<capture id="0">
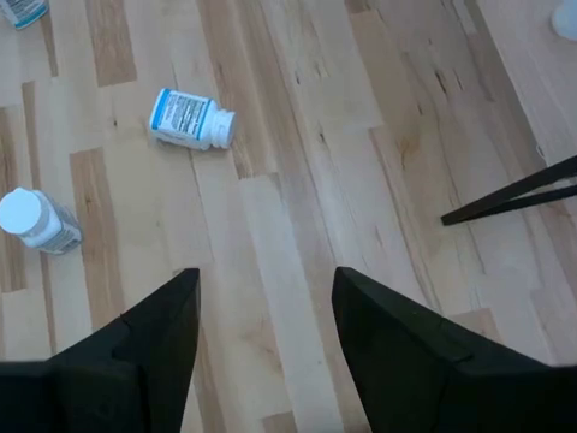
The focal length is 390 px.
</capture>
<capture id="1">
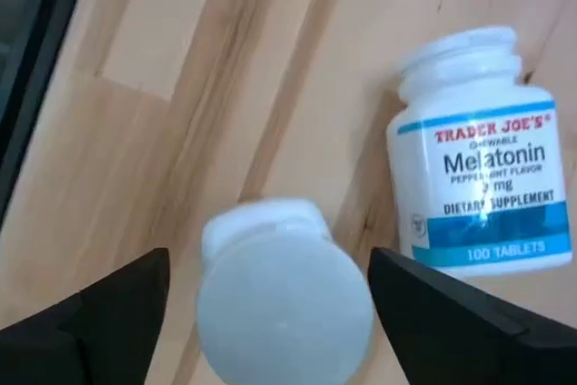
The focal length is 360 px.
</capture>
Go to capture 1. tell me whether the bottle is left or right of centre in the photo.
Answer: right
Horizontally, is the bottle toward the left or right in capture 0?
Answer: left
